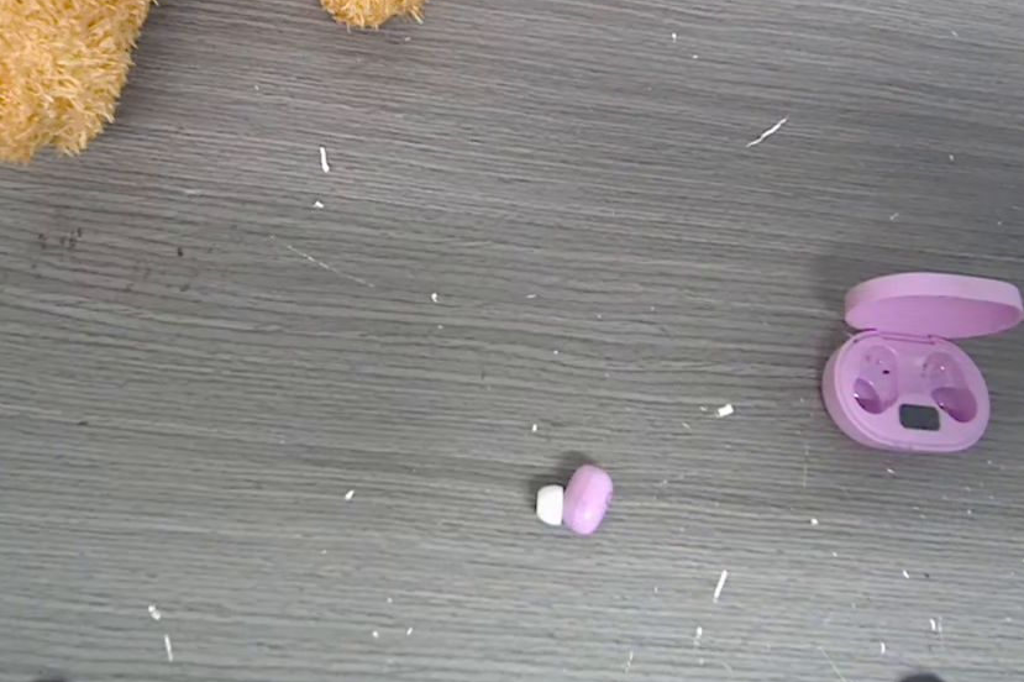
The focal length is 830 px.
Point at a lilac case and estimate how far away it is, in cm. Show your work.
Position in the image: (902, 381)
Opposite edges: (891, 449), (944, 274)
Apparent span = √((944 − 891)² + (449 − 274)²) = 183 px
True span ≈ 6.2 cm
Depth = focal length × true span / apparent span = 830 × 6.2 / 183 = 28.1 cm
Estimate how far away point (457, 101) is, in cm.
34.5
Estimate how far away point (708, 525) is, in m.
0.297
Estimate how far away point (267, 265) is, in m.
0.312
